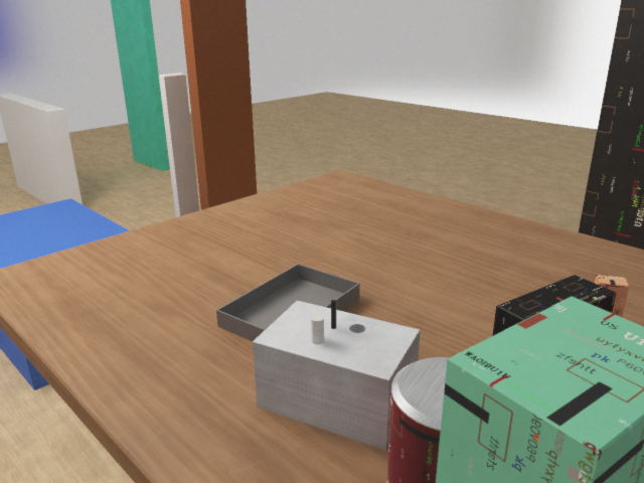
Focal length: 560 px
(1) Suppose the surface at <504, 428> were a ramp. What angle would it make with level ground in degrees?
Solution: 90 degrees
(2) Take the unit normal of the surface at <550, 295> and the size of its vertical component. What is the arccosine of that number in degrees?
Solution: 0 degrees
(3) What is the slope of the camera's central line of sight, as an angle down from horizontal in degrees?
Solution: 23 degrees
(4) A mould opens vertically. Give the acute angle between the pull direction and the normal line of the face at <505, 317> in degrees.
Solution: 89 degrees
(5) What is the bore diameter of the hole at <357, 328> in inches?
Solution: 0.6 inches
